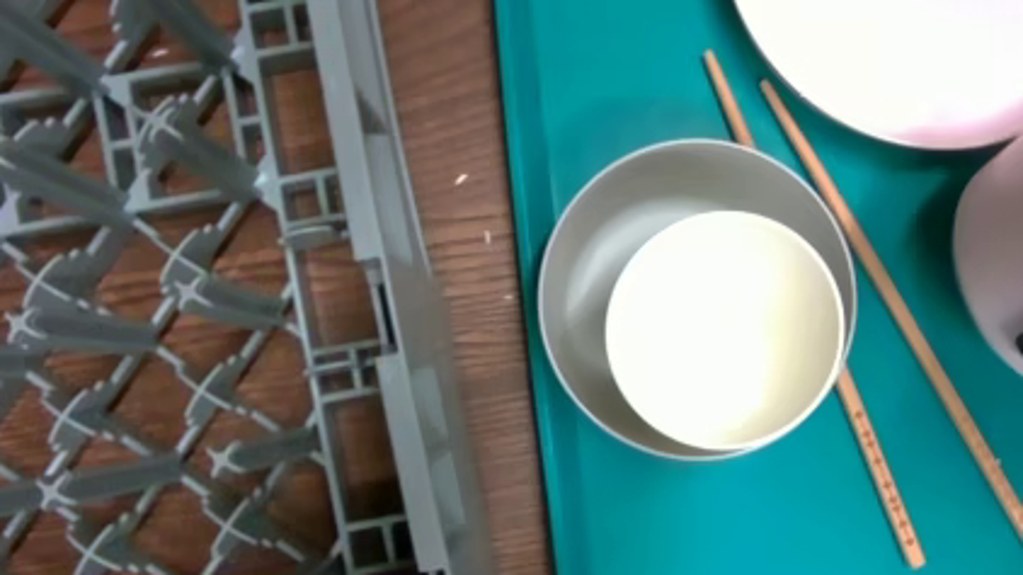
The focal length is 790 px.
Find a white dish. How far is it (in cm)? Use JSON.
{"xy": [726, 340], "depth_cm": 25.4}
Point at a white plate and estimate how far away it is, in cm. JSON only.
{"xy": [936, 40], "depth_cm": 34.3}
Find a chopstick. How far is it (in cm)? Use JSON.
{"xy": [910, 544], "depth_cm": 34.2}
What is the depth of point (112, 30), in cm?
30.4
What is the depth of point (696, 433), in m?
0.251
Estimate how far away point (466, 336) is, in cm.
33.7
